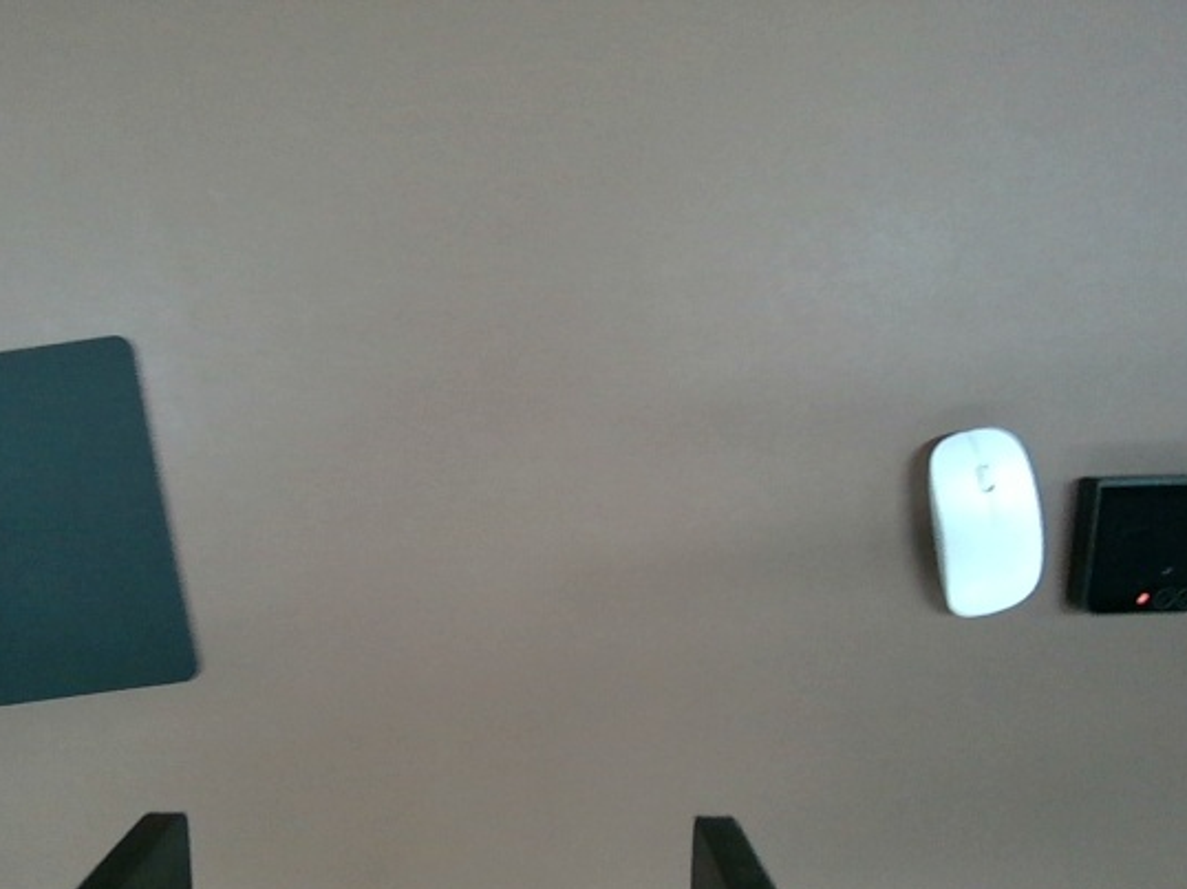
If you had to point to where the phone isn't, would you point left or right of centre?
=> Left.
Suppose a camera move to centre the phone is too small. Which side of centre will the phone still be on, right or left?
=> Right.
